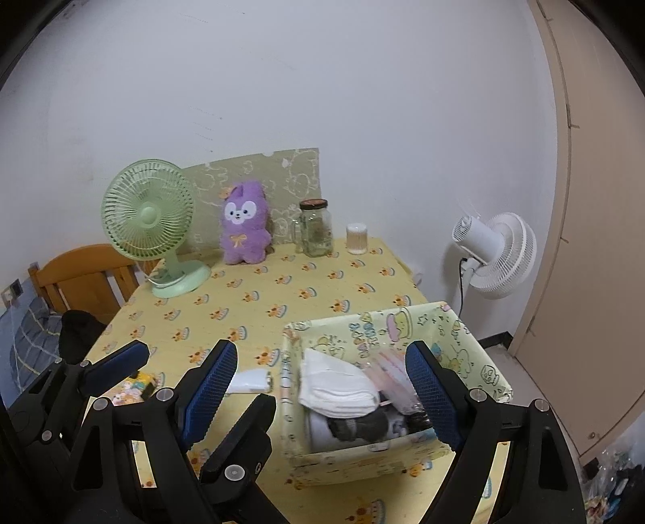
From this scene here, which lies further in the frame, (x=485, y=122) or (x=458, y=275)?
(x=458, y=275)

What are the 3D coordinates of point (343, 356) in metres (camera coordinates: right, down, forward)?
(0.027, 0.093, 0.286)

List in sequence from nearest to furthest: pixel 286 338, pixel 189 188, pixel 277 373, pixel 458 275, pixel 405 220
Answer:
1. pixel 286 338
2. pixel 277 373
3. pixel 189 188
4. pixel 405 220
5. pixel 458 275

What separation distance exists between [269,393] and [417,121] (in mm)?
782

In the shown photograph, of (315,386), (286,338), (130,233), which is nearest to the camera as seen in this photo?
(315,386)

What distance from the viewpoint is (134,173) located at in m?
0.35

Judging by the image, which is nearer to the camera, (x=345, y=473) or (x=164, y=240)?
(x=345, y=473)

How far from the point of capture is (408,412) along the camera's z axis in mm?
185

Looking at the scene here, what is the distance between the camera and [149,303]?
1.645ft

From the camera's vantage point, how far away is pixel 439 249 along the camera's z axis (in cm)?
81.6

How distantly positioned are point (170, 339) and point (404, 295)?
1.497 ft

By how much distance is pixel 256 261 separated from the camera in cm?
64.5

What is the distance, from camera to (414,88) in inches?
21.51

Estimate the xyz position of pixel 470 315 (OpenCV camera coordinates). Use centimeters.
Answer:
(70.4, 17.6, 100.5)

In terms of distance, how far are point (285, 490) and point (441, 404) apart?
21.5 centimetres

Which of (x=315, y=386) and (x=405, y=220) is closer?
(x=315, y=386)

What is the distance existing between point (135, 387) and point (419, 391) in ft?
1.21

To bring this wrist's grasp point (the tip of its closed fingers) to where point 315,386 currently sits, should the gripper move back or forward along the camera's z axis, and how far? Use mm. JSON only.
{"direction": "forward", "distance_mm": 79}

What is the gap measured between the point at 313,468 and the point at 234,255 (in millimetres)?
584

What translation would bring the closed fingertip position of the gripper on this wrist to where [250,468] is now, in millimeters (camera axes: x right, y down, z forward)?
(-27, 34, -60)

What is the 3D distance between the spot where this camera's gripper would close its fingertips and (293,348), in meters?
0.13

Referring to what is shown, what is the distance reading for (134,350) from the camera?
12.2 centimetres

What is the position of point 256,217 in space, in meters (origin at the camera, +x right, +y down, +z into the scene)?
(-0.166, -0.157, 0.618)

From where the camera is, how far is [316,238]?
62.5 cm

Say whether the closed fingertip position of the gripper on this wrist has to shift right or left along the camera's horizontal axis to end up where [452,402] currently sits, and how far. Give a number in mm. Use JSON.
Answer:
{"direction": "right", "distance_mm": 43}

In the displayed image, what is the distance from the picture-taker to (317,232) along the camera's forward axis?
62.2 cm

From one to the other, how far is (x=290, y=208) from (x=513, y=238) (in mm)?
681
